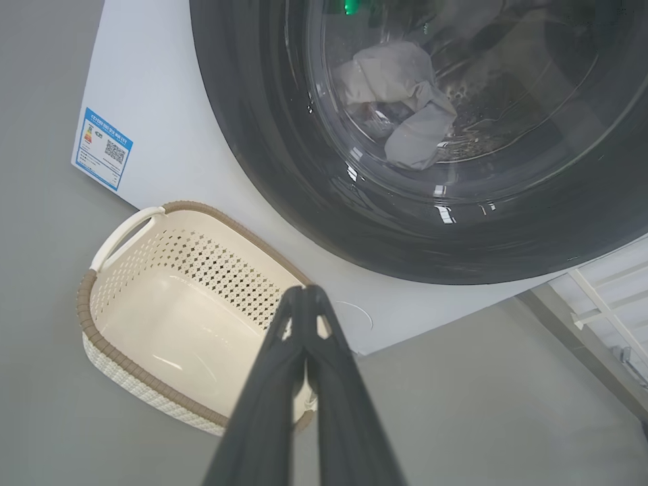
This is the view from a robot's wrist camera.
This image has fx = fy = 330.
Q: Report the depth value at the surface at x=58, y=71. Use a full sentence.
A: The range from the camera to the surface at x=58, y=71 is 0.509m.
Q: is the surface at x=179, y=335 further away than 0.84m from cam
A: no
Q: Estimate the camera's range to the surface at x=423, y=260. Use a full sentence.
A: The estimated depth of the surface at x=423, y=260 from the camera is 0.370m.
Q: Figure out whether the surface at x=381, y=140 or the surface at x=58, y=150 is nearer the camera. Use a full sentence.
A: In the comparison between the surface at x=58, y=150 and the surface at x=381, y=140, the closer to the camera is the surface at x=381, y=140.
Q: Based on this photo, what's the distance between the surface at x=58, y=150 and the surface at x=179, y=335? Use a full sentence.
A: Taking depth into account, the surface at x=58, y=150 and the surface at x=179, y=335 are 0.323m apart.
